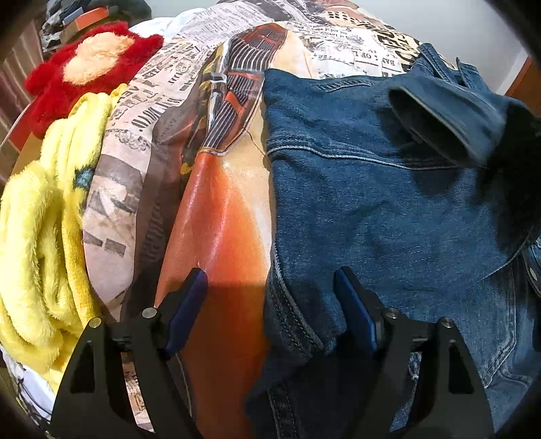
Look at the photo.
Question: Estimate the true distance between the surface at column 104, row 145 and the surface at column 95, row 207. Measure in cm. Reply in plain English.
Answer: Around 4.6 centimeters.

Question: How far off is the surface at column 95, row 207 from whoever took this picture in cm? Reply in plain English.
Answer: Roughly 9.0 centimeters from the viewpoint.

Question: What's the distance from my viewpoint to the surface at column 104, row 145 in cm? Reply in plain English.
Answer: The surface at column 104, row 145 sits about 10.2 centimeters away.

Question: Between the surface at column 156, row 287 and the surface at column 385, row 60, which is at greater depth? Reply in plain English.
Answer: It would be the surface at column 385, row 60.

